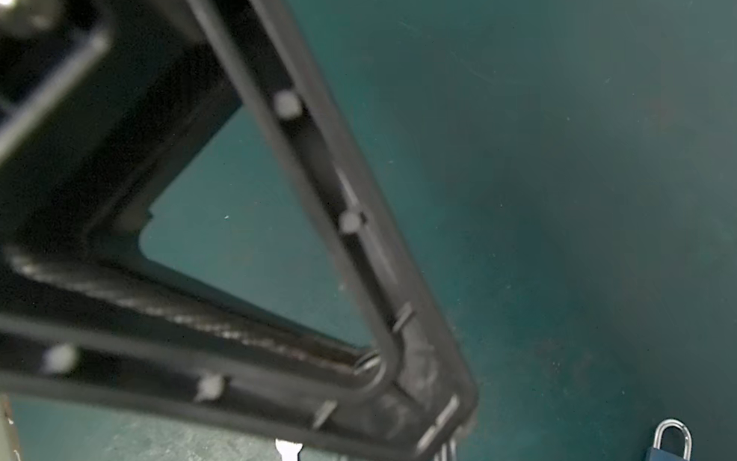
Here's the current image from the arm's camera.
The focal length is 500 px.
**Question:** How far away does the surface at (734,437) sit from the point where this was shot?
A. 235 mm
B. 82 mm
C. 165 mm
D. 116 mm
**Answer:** A. 235 mm

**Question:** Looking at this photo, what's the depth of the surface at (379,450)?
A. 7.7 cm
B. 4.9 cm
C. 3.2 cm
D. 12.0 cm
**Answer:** A. 7.7 cm

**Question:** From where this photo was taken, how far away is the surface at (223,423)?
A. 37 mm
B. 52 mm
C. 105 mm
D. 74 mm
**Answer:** D. 74 mm

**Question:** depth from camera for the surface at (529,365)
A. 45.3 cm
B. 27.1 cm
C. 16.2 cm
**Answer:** B. 27.1 cm

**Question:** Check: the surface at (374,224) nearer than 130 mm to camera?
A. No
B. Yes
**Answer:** B. Yes

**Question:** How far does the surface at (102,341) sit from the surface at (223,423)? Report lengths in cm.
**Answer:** 1.7 cm

